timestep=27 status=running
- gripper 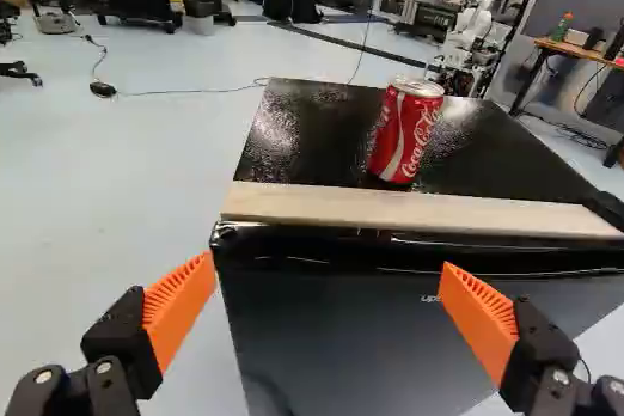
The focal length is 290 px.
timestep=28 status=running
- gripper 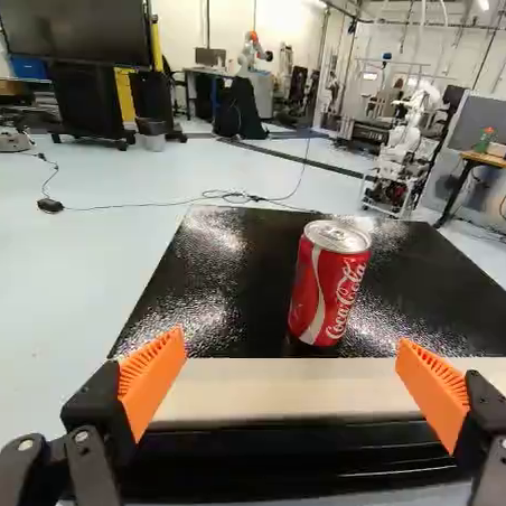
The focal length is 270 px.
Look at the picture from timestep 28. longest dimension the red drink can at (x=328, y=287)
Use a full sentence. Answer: Measured end to end, the red drink can at (x=328, y=287) is approximately 11.2 cm.
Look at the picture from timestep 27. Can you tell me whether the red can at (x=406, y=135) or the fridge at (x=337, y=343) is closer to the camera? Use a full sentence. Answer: In the comparison between the red can at (x=406, y=135) and the fridge at (x=337, y=343), the closer to the camera is the red can.
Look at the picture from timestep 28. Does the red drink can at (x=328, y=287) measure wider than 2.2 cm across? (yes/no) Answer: yes
